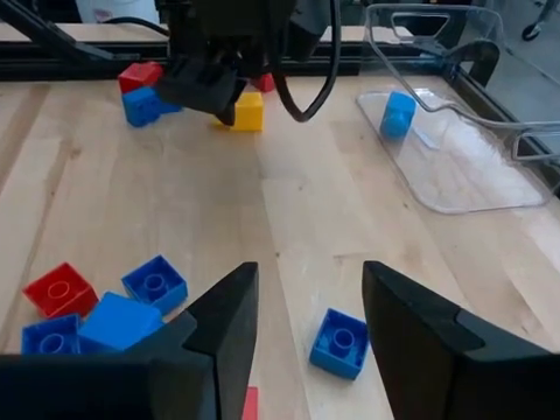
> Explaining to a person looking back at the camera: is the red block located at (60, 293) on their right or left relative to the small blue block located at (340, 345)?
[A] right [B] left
A
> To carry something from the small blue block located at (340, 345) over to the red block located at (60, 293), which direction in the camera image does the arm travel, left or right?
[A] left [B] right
A
